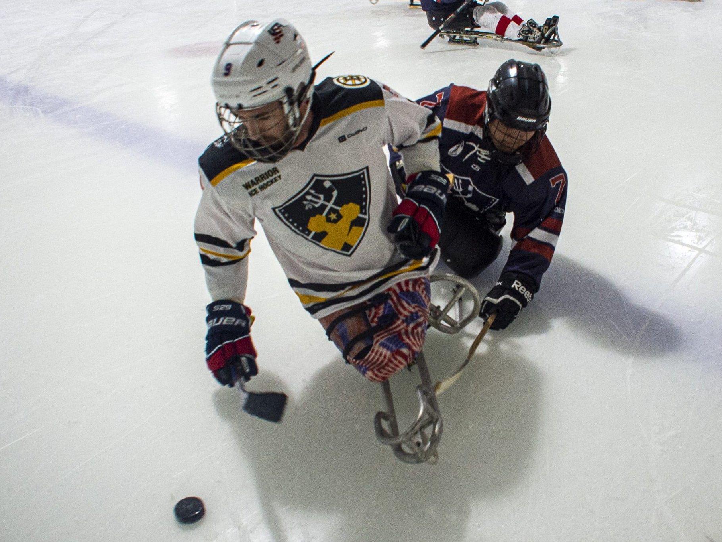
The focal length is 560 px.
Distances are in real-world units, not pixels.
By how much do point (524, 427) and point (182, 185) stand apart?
6.74 ft

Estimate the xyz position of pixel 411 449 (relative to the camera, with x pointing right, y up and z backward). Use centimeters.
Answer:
(13, -46, -143)

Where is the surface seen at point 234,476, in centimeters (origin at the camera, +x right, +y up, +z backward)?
(-34, -56, -151)

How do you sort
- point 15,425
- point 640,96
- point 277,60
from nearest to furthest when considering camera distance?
point 277,60, point 15,425, point 640,96

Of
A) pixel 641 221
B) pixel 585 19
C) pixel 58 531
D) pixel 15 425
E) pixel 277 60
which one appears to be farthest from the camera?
pixel 585 19

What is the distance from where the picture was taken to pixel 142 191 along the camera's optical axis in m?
2.80

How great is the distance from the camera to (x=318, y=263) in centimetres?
153

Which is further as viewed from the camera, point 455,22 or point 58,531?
point 455,22

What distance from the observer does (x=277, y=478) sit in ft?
4.93

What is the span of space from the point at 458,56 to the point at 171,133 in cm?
231

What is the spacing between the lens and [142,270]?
7.48 ft

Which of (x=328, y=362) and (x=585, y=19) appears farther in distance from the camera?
(x=585, y=19)

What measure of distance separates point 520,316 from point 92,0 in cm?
717

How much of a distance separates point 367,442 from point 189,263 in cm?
116

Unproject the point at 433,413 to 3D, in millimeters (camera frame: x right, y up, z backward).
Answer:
(186, -367, -1434)

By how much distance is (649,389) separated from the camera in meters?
1.67

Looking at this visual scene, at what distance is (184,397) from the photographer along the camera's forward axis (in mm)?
1746

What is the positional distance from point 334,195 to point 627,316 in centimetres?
116

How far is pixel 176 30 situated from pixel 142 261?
4025mm

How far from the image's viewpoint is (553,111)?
129 inches

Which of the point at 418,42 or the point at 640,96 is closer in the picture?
the point at 640,96

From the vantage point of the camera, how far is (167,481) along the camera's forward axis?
152 cm

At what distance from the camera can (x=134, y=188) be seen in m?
2.84
